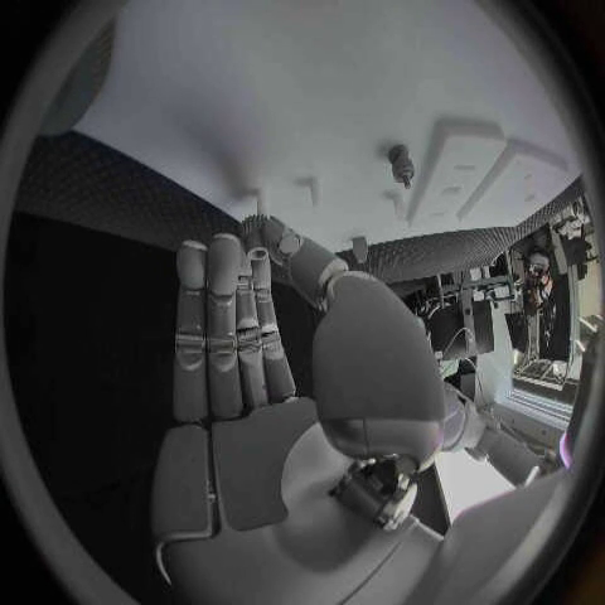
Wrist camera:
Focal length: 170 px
**How much more depth does the point at (422, 247) have than the point at (392, 131)?**
approx. 18.0 cm

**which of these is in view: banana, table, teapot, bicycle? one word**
table

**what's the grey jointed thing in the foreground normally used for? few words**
gripping and handling objects

**need distance the point at (426, 208) to the point at (378, 221)**
approx. 5.4 cm

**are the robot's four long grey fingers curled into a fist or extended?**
They're extended, not curled into a fist.

**Can you measure the point at (207, 159) to the peg at (402, 163)?**
approx. 11.7 cm

